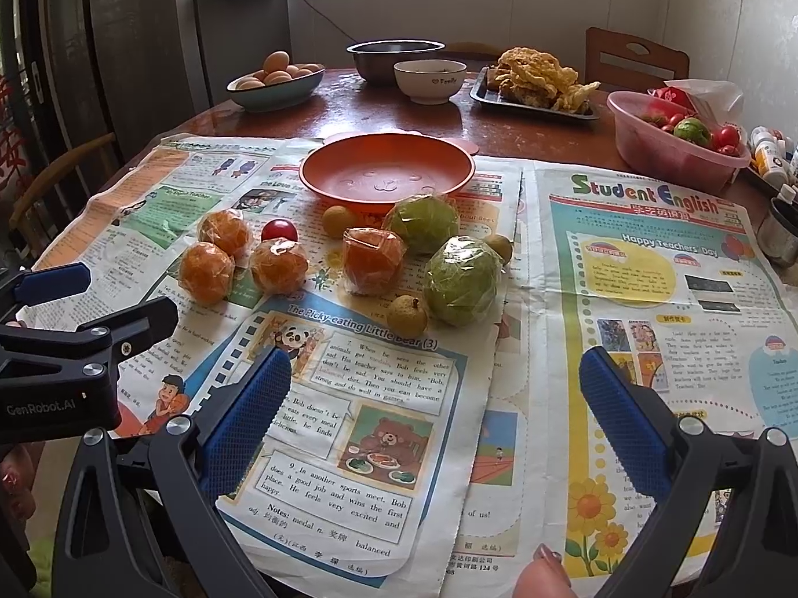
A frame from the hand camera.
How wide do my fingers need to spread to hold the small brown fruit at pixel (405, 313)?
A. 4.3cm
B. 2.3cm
B
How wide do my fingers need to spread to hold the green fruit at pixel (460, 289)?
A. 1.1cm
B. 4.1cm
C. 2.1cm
B
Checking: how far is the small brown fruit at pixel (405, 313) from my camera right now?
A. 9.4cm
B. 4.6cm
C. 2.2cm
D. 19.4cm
D
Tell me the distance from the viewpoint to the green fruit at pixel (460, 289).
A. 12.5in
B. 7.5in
B
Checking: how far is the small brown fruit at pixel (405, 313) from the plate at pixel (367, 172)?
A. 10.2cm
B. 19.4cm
B
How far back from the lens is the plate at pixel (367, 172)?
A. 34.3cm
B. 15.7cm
A
